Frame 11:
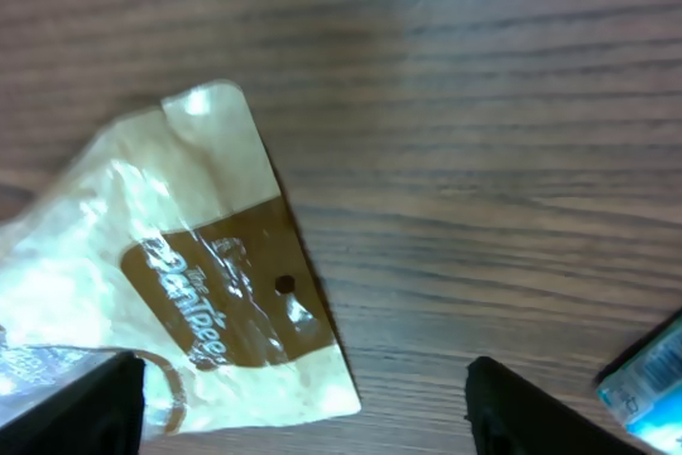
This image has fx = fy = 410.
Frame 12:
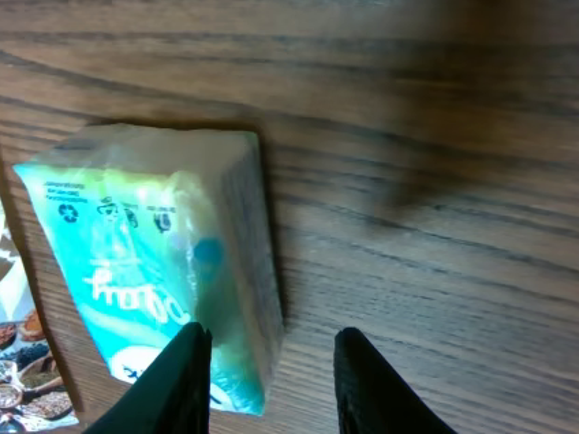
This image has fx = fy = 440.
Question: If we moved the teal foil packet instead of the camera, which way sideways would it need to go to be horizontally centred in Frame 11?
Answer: left

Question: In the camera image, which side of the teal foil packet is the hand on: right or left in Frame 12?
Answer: right

